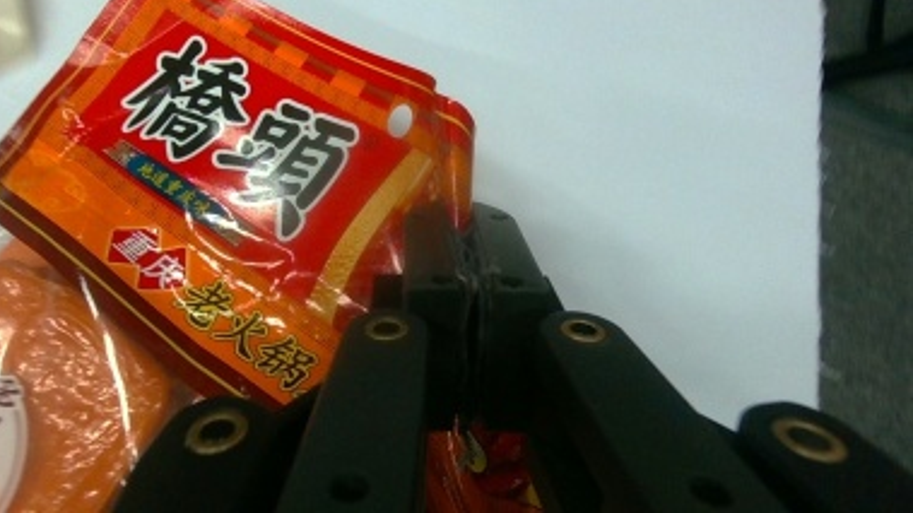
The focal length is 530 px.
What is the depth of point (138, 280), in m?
0.108
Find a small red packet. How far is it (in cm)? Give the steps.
Position in the image: (220, 157)
Edge pixels: (116, 314), (342, 44)
Size in pixels = √((342 − 116)² + (314 − 44)²) = 352 px
Real size ≈ 8.1 cm
Depth = focal length × real size ÷ size in pixels = 530 × 8.1 ÷ 352 = 12.2 cm
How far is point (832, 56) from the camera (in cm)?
111.4
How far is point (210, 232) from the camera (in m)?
0.112
